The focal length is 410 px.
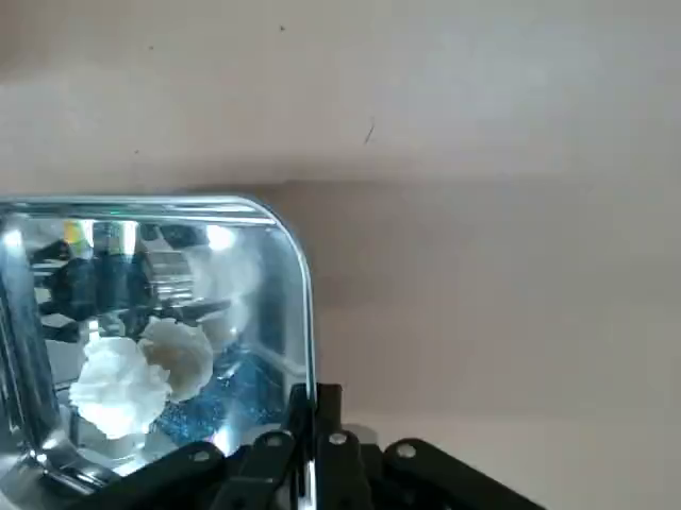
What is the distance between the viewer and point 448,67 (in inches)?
11.74

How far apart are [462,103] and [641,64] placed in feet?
0.401

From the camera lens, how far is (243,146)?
331 millimetres

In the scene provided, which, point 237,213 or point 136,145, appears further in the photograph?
point 136,145

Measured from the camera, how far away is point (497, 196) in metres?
0.323

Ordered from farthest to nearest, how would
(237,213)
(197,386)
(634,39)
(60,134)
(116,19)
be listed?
(60,134), (116,19), (634,39), (197,386), (237,213)

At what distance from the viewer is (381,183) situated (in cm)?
32.9

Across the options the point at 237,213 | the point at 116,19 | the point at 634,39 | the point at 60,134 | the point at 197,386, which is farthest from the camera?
the point at 60,134

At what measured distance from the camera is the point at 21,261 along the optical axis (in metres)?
0.211

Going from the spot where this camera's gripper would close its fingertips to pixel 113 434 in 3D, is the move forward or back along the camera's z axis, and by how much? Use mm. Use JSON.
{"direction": "forward", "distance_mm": 19}

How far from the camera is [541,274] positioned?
0.338 meters

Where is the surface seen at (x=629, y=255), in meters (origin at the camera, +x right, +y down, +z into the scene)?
(0.230, -0.001, 0.326)

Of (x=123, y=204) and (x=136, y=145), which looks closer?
(x=123, y=204)

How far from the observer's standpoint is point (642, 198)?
1.024 ft

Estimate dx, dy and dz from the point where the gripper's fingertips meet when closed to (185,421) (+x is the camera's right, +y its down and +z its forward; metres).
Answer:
(-0.059, 0.017, 0.022)

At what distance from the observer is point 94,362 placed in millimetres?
187

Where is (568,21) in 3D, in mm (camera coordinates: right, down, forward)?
(156, -162, 282)

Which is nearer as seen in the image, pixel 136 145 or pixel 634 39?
pixel 634 39

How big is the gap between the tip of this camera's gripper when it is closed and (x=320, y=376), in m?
0.240

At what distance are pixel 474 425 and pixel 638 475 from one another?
6.42 inches

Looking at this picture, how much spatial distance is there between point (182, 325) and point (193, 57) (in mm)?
236

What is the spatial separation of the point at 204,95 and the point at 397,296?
8.95 inches

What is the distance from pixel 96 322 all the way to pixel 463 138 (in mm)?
269

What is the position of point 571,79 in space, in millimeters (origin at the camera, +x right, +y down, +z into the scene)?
(164, -127, 292)

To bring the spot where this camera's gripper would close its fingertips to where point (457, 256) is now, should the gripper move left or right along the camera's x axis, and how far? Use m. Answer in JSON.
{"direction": "right", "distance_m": 0.104}

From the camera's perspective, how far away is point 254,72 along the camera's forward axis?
313mm

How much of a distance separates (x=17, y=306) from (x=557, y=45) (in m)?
0.380
